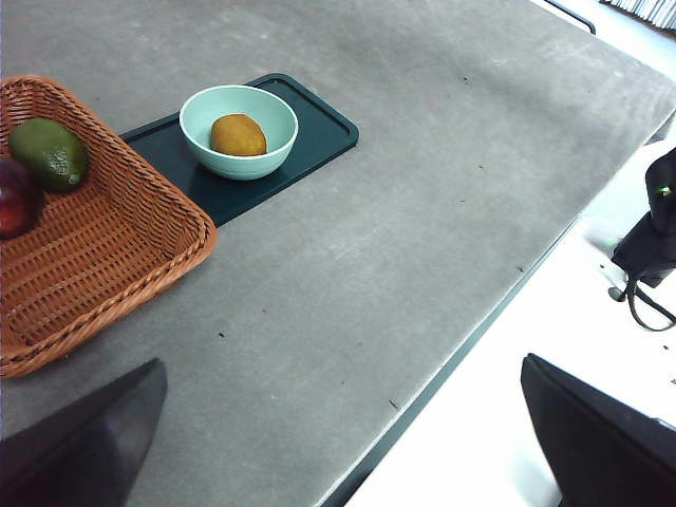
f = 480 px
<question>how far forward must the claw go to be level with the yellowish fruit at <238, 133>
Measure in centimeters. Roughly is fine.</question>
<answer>41 centimeters.</answer>
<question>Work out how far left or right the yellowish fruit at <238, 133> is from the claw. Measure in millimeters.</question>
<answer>Left 114 millimeters.</answer>
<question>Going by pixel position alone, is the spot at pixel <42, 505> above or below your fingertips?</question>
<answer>Below.</answer>
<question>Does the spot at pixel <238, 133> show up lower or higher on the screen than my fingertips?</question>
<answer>Higher.</answer>
